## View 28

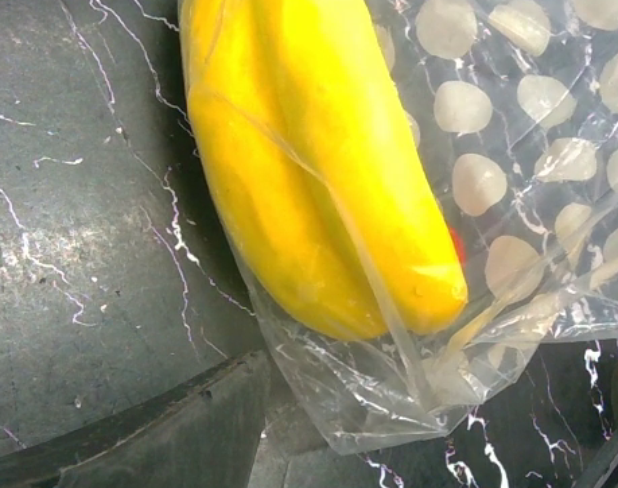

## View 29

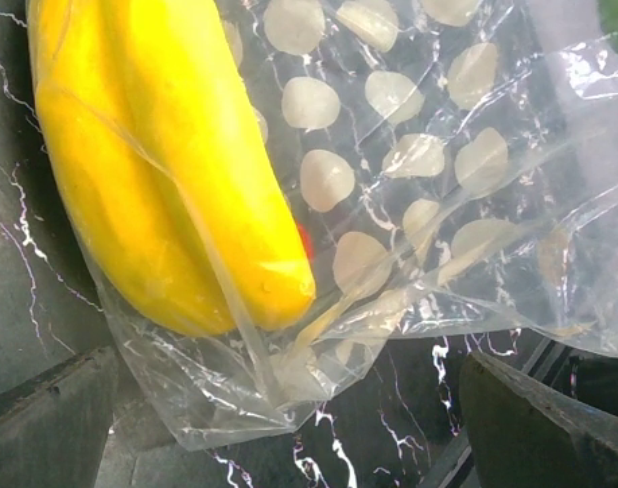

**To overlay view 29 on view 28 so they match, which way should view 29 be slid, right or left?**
Right

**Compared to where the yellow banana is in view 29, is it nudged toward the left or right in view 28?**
Right

